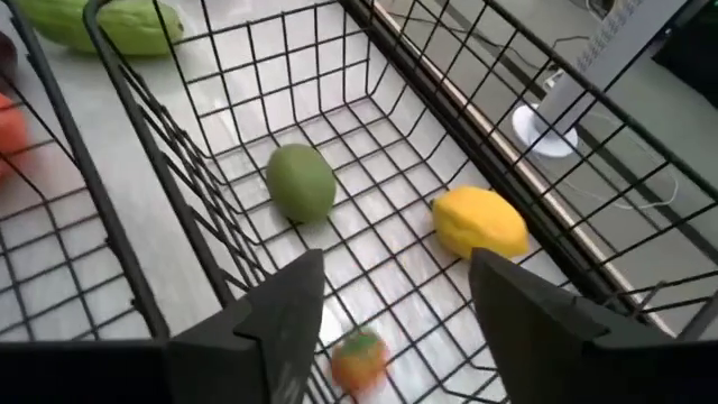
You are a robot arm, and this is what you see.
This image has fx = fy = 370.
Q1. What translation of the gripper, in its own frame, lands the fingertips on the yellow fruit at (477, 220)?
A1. 66 mm right, then 43 mm down, then 135 mm forward

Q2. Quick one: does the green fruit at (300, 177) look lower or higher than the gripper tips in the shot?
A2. higher

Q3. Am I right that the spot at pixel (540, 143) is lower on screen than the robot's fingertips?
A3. no

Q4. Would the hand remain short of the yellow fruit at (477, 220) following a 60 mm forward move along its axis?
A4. yes

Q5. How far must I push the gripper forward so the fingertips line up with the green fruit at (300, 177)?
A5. 144 mm

